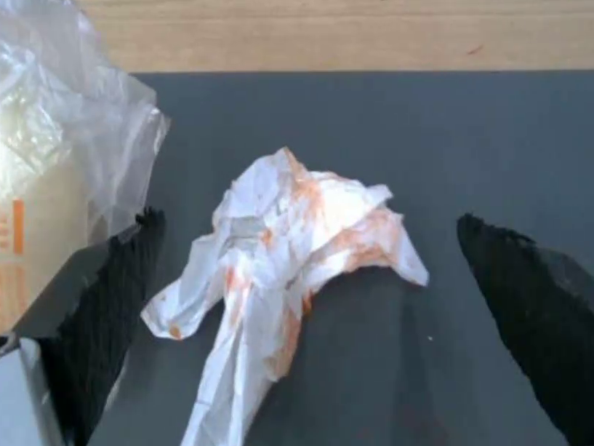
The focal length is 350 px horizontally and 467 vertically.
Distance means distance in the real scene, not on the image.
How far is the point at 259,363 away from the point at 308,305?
0.095 ft

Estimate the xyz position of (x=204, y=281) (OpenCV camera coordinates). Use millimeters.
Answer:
(-33, 15, 124)

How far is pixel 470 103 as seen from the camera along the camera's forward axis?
0.610 feet

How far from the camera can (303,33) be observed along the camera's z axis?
0.21m

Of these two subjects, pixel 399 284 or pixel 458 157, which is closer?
pixel 399 284

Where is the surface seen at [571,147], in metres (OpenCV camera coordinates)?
(0.133, -0.028, 0.176)

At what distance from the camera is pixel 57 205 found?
91 millimetres

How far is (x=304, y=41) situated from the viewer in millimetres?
211

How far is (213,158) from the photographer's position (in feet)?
0.56

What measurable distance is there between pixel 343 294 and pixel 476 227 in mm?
51

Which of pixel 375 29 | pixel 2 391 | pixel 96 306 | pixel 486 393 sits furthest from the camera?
pixel 375 29

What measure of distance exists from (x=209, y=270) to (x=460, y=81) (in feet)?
0.50

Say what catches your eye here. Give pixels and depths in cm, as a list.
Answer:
- bagged bun (6, 143): 8.4 cm

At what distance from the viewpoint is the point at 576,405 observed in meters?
0.08

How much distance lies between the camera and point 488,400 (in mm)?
127

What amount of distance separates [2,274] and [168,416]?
2.38 inches

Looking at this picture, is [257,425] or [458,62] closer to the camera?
[257,425]

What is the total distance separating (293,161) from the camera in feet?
0.46
